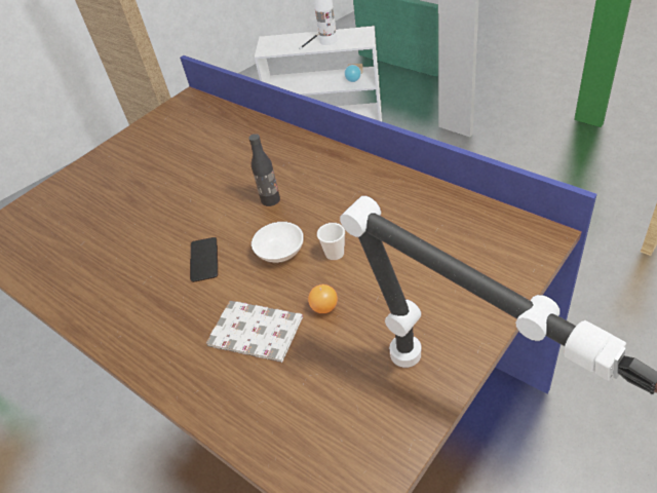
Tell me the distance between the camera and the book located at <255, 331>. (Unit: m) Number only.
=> 1.50
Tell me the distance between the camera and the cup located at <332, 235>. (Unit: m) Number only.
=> 1.66
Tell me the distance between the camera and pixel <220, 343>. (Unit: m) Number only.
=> 1.49
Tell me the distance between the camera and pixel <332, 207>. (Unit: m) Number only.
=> 1.80
